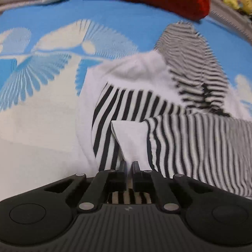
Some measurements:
**Question:** Along the viewing direction, how far away is the small black-and-white striped hooded garment at pixel [172, 120] in cm? Tell me briefly.
**Answer:** Looks like 24.4 centimeters.

**Question:** Along the viewing direction, how far away is the white panel at pixel [131, 135] in cm? Tell me briefly.
**Answer:** Looks like 22.0 centimeters.

**Question:** Along the viewing direction, how far away is the spot at pixel [130, 152] in cm? Tell me briefly.
**Answer:** Looks like 20.4 centimeters.

**Question:** Along the viewing direction, how far away is the spot at pixel [223, 84] in cm? Tell me briefly.
**Answer:** Looks like 30.9 centimeters.

**Question:** Along the viewing direction, how far away is the spot at pixel [162, 54] in cm? Tell me briefly.
**Answer:** Looks like 29.8 centimeters.

**Question:** Along the viewing direction, how far away is the spot at pixel [127, 43] in cm? Tell me briefly.
**Answer:** Looks like 32.7 centimeters.

